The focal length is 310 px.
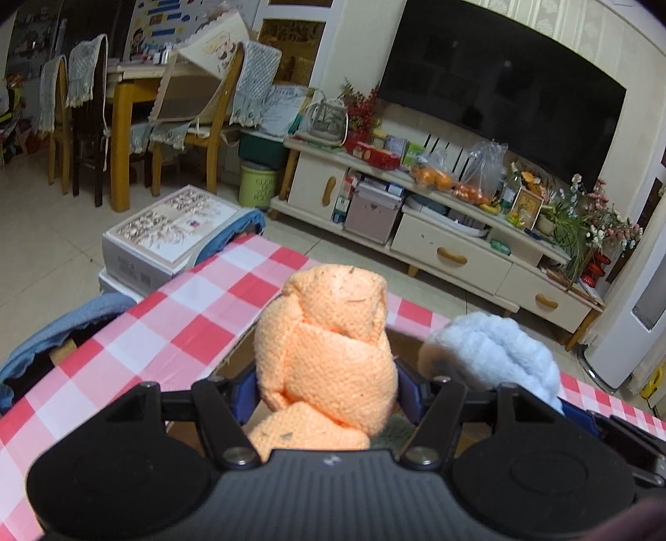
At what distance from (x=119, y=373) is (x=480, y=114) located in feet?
5.108

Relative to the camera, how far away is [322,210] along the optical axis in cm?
140.3

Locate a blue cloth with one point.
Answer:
(50, 333)

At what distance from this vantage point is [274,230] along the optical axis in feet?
4.727

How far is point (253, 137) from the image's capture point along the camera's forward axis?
138.4 cm

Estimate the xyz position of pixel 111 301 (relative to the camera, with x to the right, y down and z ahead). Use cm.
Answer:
(-25.7, 1.3, 29.6)

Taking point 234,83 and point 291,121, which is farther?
point 291,121

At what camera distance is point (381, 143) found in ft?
4.297

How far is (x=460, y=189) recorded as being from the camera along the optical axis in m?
1.163

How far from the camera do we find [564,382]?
0.401m

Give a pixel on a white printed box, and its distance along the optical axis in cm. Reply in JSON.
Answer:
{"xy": [167, 229], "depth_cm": 46.6}

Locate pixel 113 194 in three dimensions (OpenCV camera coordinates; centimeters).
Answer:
(-108.3, -47.7, 121.0)

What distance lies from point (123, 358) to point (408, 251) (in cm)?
122.3

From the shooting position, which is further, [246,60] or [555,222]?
[555,222]

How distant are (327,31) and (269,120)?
0.601 meters

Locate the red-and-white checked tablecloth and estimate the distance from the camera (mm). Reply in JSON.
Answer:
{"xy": [200, 316], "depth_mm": 336}

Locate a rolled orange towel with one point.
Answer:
[329, 345]

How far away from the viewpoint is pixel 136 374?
0.819 feet

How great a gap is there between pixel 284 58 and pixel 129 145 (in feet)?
3.199

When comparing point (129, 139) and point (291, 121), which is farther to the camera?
point (291, 121)

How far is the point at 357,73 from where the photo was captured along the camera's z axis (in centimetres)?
127.6
